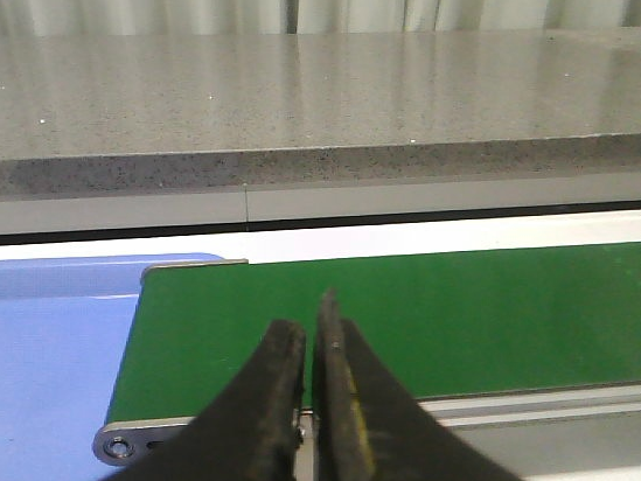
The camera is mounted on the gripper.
Prompt: How far would I have to move to get from the spot at pixel x=263, y=380 to the belt near x=430, y=321 in a straight line in cm?
Response: 30.2 centimetres.

Prompt: How far would I have to move to get from the spot at pixel x=597, y=15 to the spot at pixel x=348, y=19 in a straight line in cm?
Response: 50.7 centimetres.

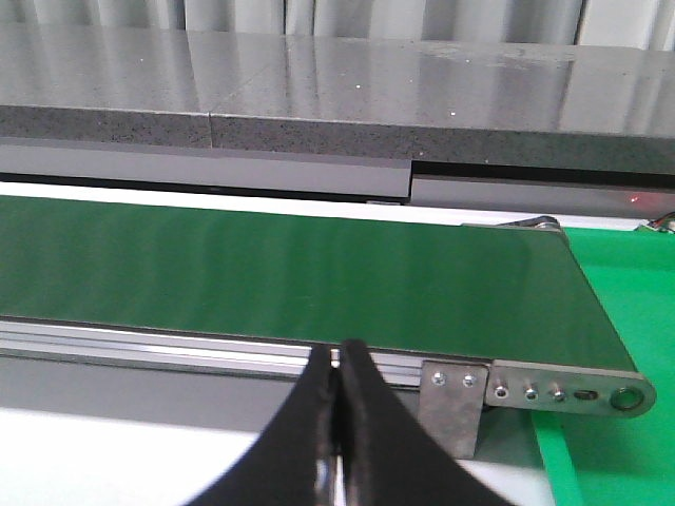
Prompt: How far would I have to move to get from the spot at pixel x=434, y=486 to the green tray near x=622, y=317 in a straight line in cm?
Response: 41.4 centimetres.

Prompt: How far would I have to move to get from the spot at pixel x=567, y=252 to the spot at pixel x=45, y=258 in a straight line in cm?
Response: 35.6 centimetres.

